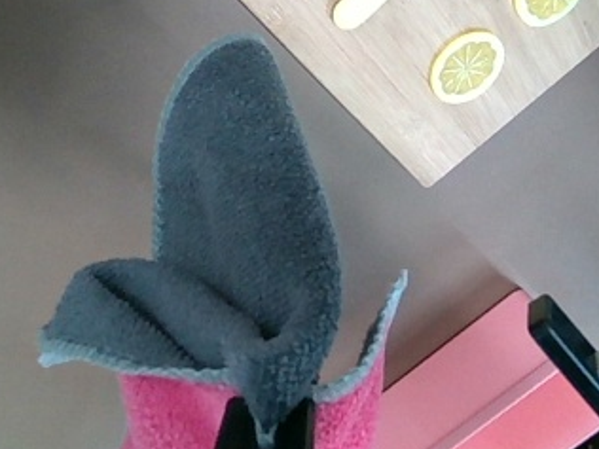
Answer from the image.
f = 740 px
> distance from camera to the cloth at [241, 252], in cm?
Its depth is about 18.8 centimetres.
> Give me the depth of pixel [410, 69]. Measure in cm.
50.8 centimetres.
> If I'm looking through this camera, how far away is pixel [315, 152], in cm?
That's 53.7 centimetres.
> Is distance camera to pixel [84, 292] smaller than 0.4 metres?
Yes
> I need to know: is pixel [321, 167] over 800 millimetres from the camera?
No
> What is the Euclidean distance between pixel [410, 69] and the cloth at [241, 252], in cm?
Looks like 35.3 centimetres.
